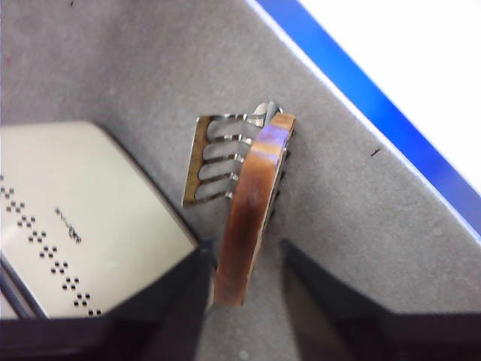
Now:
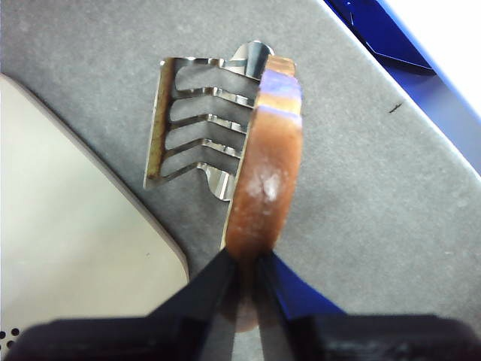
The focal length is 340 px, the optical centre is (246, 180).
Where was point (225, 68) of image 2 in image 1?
[247, 121]
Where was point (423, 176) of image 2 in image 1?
[402, 207]
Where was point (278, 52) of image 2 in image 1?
[286, 109]
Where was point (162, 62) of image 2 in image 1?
[198, 119]
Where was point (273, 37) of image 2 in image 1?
[282, 99]
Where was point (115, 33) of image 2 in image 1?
[172, 96]
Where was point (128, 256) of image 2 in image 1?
[168, 259]
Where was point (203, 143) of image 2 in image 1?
[230, 176]
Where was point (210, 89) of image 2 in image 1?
[237, 136]
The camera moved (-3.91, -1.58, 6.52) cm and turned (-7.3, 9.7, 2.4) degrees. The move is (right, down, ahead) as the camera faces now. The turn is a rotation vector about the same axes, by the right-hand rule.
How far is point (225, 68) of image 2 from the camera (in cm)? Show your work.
Match in image 1: (247, 121)
Lens distortion: small
Corrected for the turn = (247, 121) rotated by (7.3, -9.7, -2.4) degrees = (184, 75)
Parallax in x = 184 - 225 = -41 px
Pixels from centre = 184 - 246 = -62 px
Depth = (focal length × move right - pixels from centre × move ahead) / parallax = (340 × (-3.91) - (-62) × 6.52) / (-41) = (-1329.4 - (-404.24)) / (-41) = -925.16 / (-41) = 22.6 cm
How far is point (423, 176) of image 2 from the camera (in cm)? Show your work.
Match in image 1: (402, 207)
Lens distortion: small
Corrected for the turn = (402, 207) rotated by (7.3, -9.7, -2.4) degrees = (337, 158)
Parallax in x = 337 - 423 = -86 px
Pixels from centre = 337 - 246 = 91 px
Depth = (focal length × move right - pixels from centre × move ahead) / parallax = (340 × (-3.91) - 91 × 6.52) / (-86) = (-1329.4 - 593.32) / (-86) = -1922.72 / (-86) = 22.4 cm
